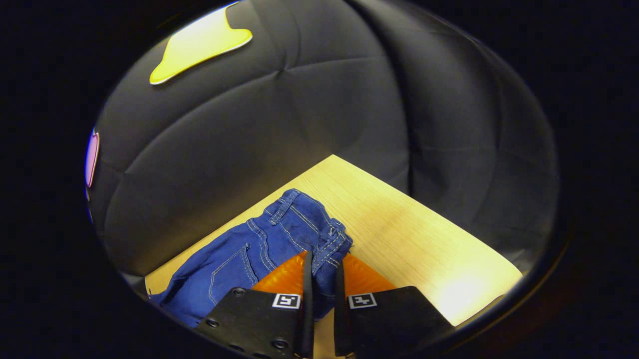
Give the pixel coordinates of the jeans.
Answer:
(239,264)

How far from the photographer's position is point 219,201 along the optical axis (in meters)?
0.284

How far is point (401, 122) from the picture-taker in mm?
408

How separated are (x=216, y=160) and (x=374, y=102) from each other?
14.40 inches

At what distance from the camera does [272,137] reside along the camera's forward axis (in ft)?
0.876

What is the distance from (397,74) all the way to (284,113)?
0.340 m

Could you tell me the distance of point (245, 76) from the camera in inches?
6.85

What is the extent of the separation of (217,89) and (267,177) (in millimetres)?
219

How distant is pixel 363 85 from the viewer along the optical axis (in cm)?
28.2

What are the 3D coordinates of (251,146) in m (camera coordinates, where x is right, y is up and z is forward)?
(-0.121, 0.073, 0.255)

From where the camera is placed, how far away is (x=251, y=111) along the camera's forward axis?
0.218 meters

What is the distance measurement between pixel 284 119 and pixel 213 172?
167 millimetres

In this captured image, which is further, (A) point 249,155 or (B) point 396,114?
(B) point 396,114

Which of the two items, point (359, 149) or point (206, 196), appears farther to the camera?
point (359, 149)

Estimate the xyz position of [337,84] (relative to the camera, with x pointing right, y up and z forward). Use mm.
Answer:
(34, 222, 258)

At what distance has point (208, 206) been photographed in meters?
0.274

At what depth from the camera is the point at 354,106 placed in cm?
30.7

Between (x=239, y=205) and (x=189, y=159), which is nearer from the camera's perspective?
(x=189, y=159)
